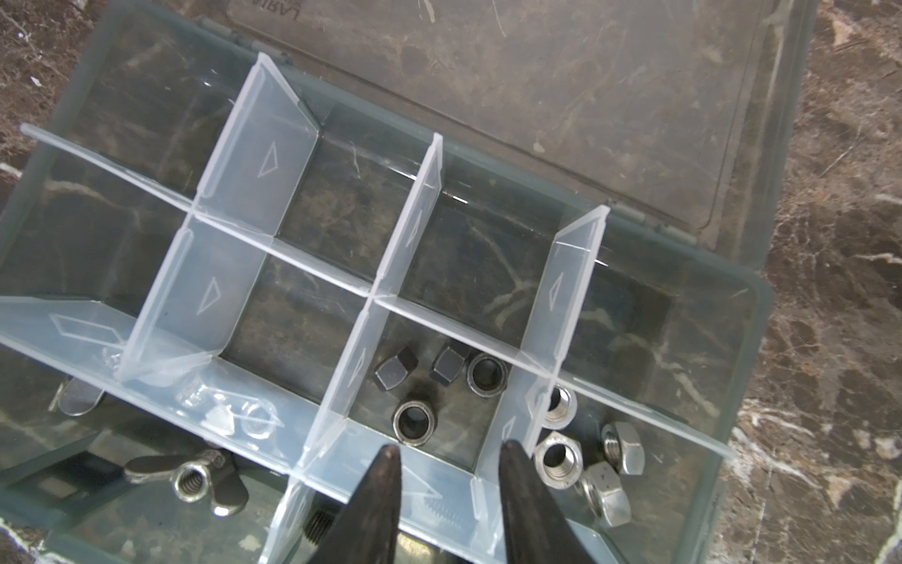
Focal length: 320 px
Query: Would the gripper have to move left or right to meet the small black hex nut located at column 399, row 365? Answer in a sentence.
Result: From the hand's current position, the small black hex nut located at column 399, row 365 is to the left.
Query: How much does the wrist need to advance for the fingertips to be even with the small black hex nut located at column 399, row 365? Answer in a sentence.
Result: In the pointing direction, the distance still to close between the jaws and the small black hex nut located at column 399, row 365 is 2.2 inches.
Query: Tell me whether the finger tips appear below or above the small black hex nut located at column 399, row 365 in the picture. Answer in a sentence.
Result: The finger tips appear below the small black hex nut located at column 399, row 365 in the picture.
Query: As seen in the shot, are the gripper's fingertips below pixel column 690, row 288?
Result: Yes.
